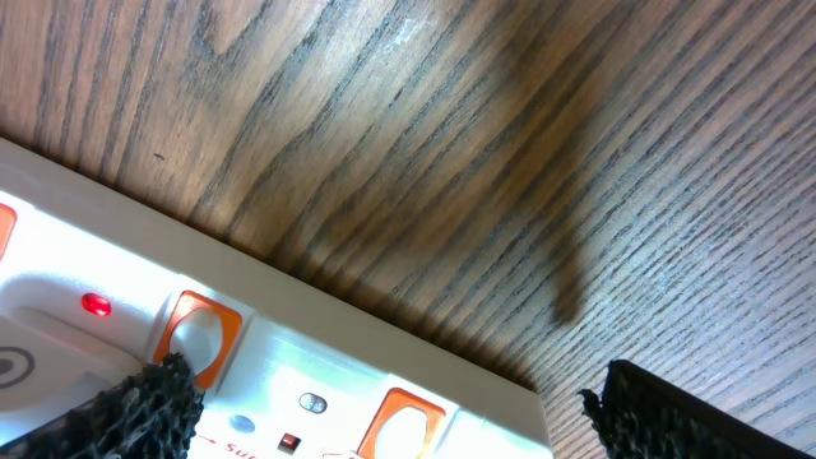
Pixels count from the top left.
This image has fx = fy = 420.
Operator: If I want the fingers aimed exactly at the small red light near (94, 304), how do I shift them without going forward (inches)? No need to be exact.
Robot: left 3in; up 1in
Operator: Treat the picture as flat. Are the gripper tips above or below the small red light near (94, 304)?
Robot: below
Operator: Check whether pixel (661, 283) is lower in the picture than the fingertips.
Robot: no
